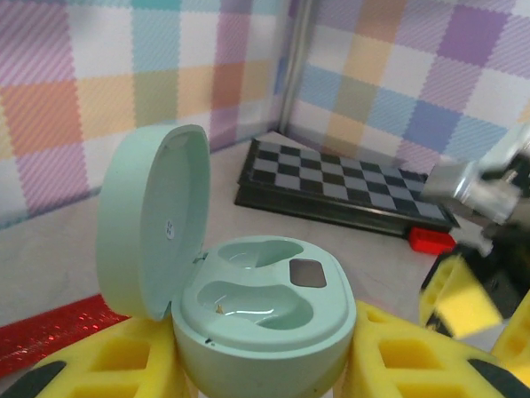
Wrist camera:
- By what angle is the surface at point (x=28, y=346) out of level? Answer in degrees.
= 50
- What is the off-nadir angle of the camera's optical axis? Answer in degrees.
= 58
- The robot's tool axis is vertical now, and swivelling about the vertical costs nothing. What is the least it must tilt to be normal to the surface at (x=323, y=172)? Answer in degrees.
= 0
